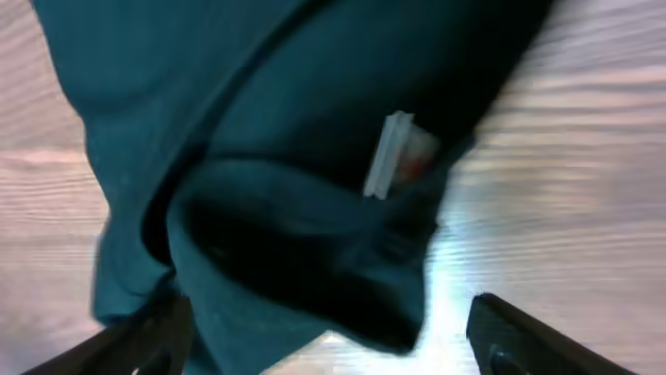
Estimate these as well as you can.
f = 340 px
(1) in gripper-cam coordinates, is the garment at column 234, row 94 an up move or a down move?
Solution: Direction: up.
(2) quick check: the garment at column 234, row 94 left or right of the tool tip
Solution: Hmm, left.
(3) Depth to the garment at column 234, row 94, please. In millimetres, please.
Solution: Estimated at 180 millimetres.
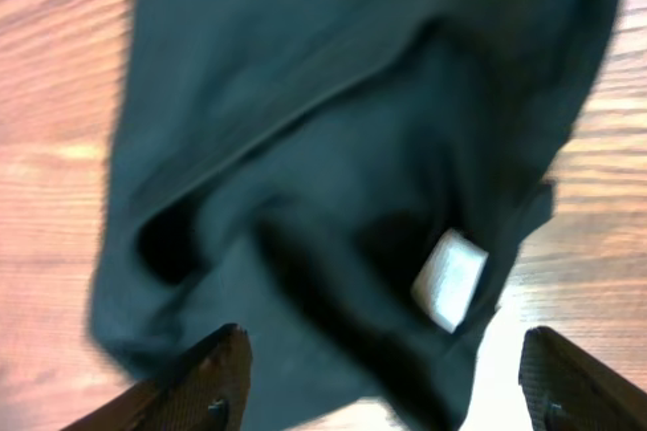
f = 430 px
(4) in gripper-cam coordinates, is the black cloth at column 357, row 85 an up move or a down move?
Solution: Direction: up.
(5) quick check: the black cloth at column 357, row 85 left or right of the tool tip
Solution: Hmm, left.
(6) Depth to the black cloth at column 357, row 85, please. In millimetres, please.
Solution: Estimated at 198 millimetres.
